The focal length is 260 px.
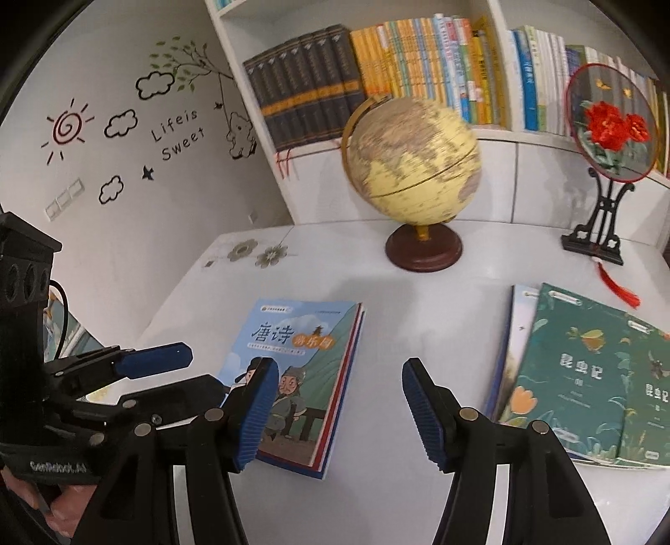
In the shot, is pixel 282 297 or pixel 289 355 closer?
pixel 289 355

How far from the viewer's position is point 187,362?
0.151 meters

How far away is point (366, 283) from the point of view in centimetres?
41.6

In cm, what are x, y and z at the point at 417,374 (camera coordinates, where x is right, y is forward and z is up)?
(3.1, 9.7, -3.1)

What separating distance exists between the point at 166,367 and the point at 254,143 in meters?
2.275

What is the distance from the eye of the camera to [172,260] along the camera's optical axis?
4.456 ft

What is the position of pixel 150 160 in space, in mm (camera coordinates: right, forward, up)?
(-1111, 1064, 807)

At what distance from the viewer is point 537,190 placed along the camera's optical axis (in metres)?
0.354

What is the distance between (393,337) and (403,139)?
24.5 centimetres

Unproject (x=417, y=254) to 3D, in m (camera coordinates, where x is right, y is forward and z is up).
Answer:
(0.129, 0.406, 0.070)

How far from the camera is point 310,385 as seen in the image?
0.921ft

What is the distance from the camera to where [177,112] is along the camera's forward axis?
111.7cm

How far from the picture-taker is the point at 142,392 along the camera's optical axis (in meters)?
0.078

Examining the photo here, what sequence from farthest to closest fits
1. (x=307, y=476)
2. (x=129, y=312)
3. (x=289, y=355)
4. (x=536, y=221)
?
(x=129, y=312), (x=536, y=221), (x=289, y=355), (x=307, y=476)

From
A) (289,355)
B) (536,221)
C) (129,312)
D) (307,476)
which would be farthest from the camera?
(129,312)

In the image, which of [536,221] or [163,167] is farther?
[163,167]

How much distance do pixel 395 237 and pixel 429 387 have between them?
39.6 centimetres

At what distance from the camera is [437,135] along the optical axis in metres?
0.231

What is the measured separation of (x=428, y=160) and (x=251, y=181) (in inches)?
80.20

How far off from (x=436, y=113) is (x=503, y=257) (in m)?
0.262

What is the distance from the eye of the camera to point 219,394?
0.102 m

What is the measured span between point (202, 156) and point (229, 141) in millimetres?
307

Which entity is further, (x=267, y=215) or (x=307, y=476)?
(x=267, y=215)
